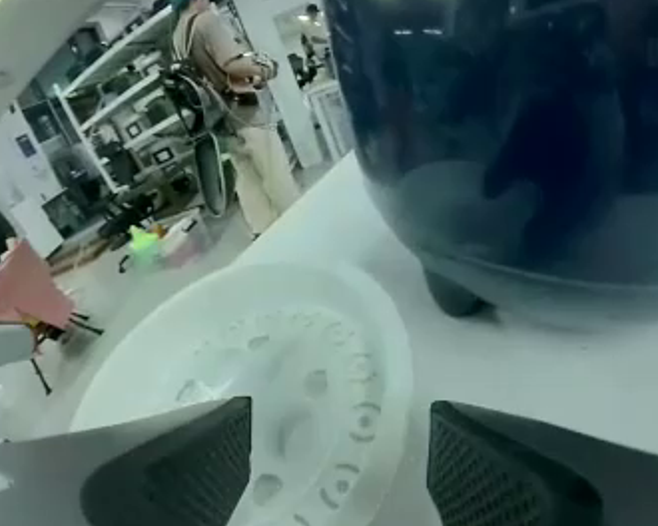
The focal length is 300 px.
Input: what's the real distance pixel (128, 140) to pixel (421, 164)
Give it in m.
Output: roughly 3.727 meters
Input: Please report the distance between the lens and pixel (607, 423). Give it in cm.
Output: roughly 9.8 centimeters
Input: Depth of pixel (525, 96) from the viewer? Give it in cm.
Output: roughly 7.5 centimeters
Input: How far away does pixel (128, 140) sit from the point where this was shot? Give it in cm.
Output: roughly 282.6 centimeters
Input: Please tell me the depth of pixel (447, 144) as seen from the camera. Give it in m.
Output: roughly 0.105 meters
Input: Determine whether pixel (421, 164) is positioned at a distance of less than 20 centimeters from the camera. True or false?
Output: true
